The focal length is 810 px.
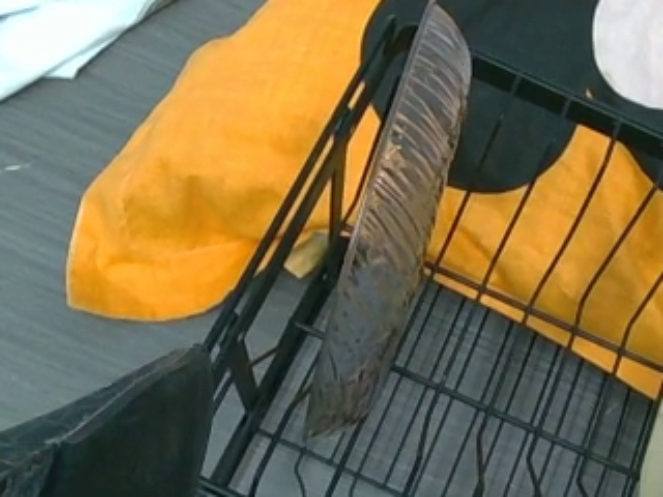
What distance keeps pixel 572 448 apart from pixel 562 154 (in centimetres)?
18.2

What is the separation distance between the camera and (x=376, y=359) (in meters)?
0.237

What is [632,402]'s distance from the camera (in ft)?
1.663

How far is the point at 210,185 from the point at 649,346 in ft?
0.912

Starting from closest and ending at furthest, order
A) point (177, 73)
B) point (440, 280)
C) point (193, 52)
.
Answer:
point (440, 280) → point (193, 52) → point (177, 73)

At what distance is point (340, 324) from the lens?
22.2cm

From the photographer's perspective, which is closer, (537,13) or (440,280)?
(537,13)

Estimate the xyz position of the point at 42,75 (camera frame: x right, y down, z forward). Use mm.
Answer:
(-198, -120, 604)

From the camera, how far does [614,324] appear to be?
45.4 cm

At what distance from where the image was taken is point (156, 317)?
539mm

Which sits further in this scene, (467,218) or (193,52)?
(193,52)

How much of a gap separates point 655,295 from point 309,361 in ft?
0.725

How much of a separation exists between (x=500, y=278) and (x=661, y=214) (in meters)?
0.100

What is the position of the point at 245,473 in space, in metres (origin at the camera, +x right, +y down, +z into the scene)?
(-0.050, 0.136, 0.499)

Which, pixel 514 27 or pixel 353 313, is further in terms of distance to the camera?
pixel 514 27

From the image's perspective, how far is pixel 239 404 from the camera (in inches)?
20.45

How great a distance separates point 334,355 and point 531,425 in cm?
31.0

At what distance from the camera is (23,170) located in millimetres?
585

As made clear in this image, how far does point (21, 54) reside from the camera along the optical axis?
1.973 feet

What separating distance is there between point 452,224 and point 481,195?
0.024 m

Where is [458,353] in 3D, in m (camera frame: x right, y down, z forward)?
(0.083, 0.068, 0.518)

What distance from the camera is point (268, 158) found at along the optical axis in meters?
0.488

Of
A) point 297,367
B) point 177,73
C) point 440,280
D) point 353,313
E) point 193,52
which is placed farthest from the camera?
point 177,73
